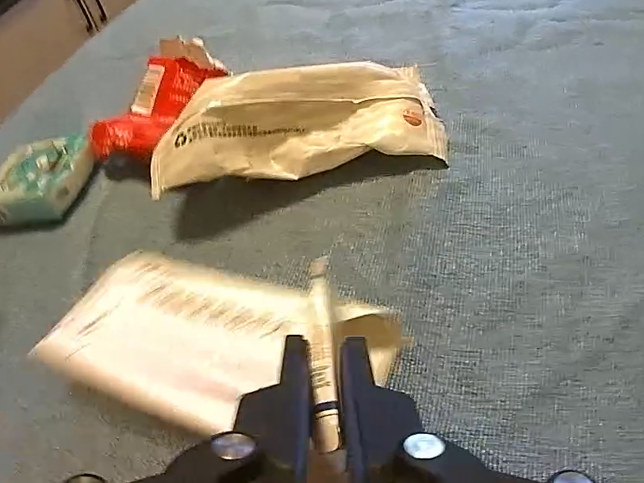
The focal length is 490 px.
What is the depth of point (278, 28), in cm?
33.4
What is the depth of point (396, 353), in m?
0.142
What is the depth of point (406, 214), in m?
0.181
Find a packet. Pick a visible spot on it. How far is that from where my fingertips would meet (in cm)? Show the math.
Where the fingertips would meet: at (320, 356), depth: about 12.9 cm
Packet: at (283, 124), depth: about 20.1 cm
Ahead = object depth - fingertip depth = 20.1 - 12.9 = 7.2 cm
Right of the fingertips: about -1.5 cm
Down from the fingertips: about -7.8 cm
Straight-line distance = sqrt(ahead^2 + right^2 + down^2) = sqrt(7.2^2 + (-1.5)^2 + (-7.8)^2) = 10.7 cm
